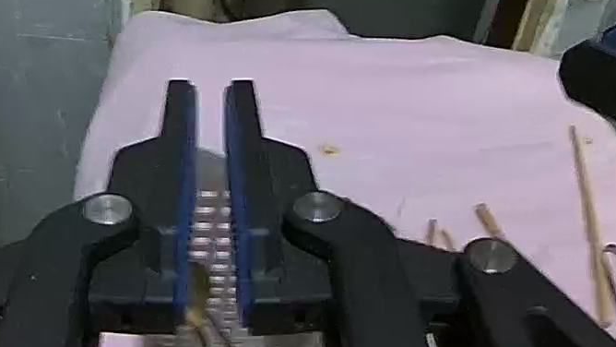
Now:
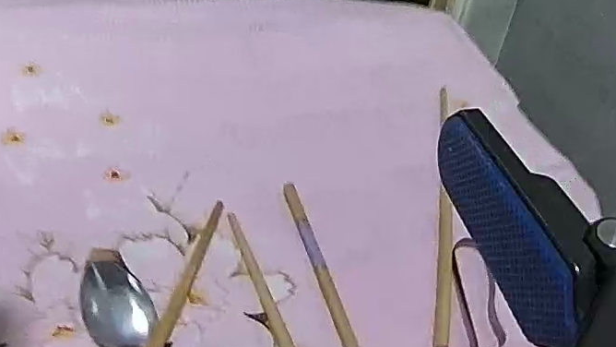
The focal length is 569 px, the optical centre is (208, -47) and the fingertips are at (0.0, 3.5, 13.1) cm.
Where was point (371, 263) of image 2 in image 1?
[549, 263]
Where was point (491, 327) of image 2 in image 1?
out of view
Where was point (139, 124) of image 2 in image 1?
[355, 154]
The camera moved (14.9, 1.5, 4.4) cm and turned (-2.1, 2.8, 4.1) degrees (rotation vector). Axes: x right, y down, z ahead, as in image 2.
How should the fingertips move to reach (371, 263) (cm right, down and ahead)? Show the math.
In image 1: (549, 263)
Lens distortion: too large to triangulate
Depth by eye ~ 28.1 cm
Right of the camera ~ 9.3 cm
Down from the camera ~ 17.7 cm
From the fingertips = (right, down, depth) - fingertips = (9.3, 17.7, 28.1) - (0.0, 3.5, 13.1) = (9.3, 14.2, 15.0) cm
Between the fingers? no
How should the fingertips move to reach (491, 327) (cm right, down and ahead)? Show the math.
In image 1: out of view, so can't triangulate
Depth by eye ~ 23.1 cm
Right of the camera ~ 15.4 cm
Down from the camera ~ 20.3 cm
From the fingertips = (right, down, depth) - fingertips = (15.4, 20.3, 23.1) - (0.0, 3.5, 13.1) = (15.4, 16.8, 10.0) cm
Between the fingers? no
